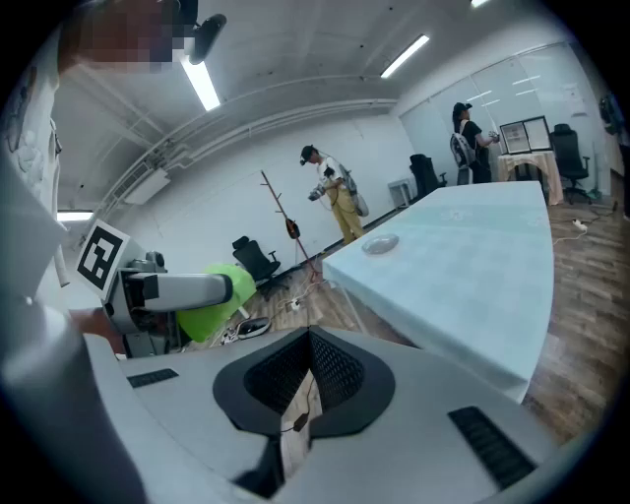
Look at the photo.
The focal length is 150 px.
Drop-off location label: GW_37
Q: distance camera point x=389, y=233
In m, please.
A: 0.71 meters
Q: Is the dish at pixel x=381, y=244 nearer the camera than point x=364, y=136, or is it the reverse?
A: the dish at pixel x=381, y=244
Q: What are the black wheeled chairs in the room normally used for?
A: They are normally used for sitting on, such as when working at a desk.
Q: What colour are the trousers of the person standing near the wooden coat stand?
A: They are yellowish tan.
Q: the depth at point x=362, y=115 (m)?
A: 3.12 meters
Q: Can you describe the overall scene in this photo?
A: This is a wide fisheye view of an indoor room with white walls, a wooden floor and long ceiling lights. A table with a pale blue covering stands on the right, with office chairs and people in dark caps further back. Grey and black robot equipment fills the foreground, including an arm carrying a black and white square marker.
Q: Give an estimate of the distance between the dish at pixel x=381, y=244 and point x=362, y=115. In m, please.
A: 4.53 meters
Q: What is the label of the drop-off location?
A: GW_37
